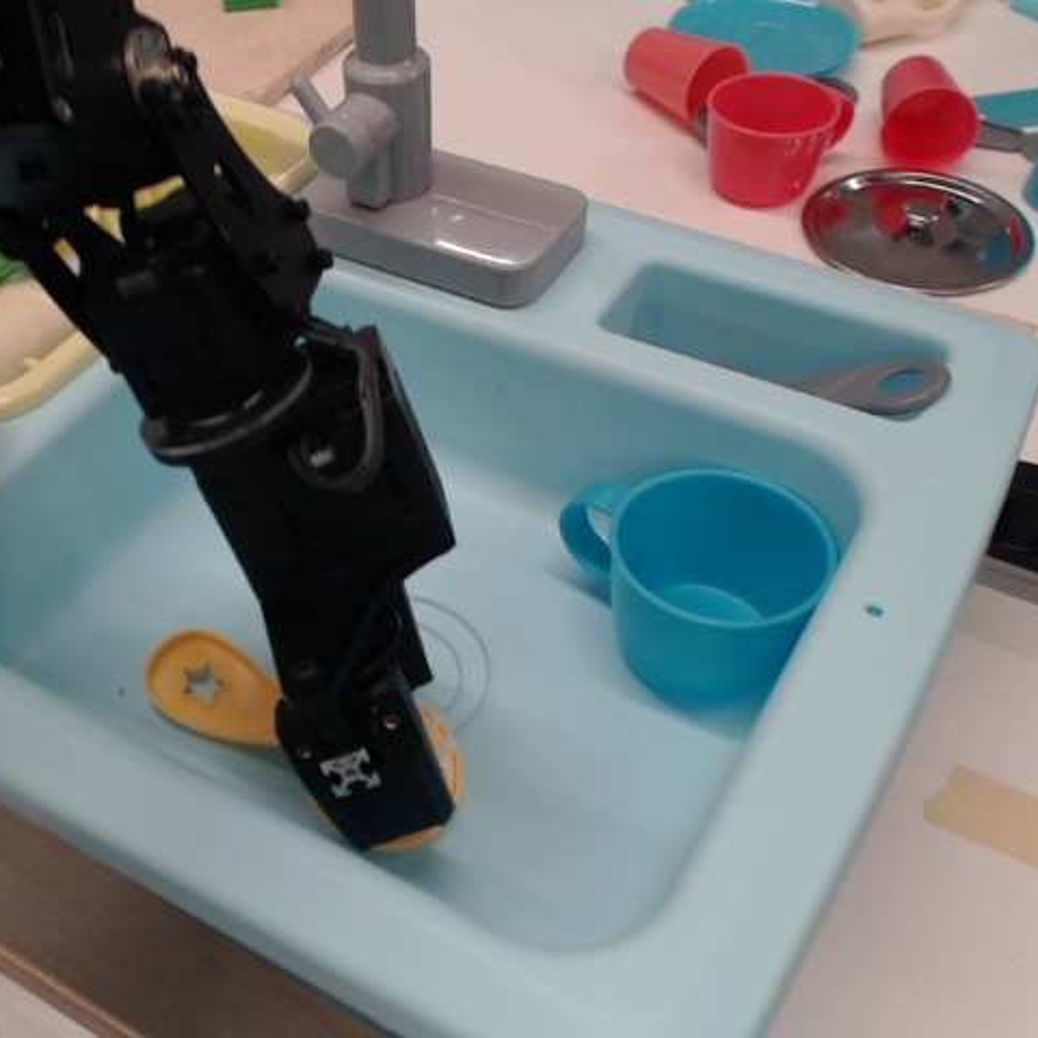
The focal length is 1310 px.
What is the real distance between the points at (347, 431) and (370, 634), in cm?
9.1
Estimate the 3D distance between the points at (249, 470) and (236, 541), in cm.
1.8
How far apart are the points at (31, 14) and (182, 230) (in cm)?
6.4
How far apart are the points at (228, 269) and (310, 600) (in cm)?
7.4
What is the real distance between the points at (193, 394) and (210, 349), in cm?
1.2
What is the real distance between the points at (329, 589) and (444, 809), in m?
0.06
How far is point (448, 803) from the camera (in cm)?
30.2
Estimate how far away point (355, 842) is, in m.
0.30
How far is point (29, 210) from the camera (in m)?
0.25
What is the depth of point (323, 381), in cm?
27.3
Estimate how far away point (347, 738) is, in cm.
27.3
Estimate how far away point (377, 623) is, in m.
0.35
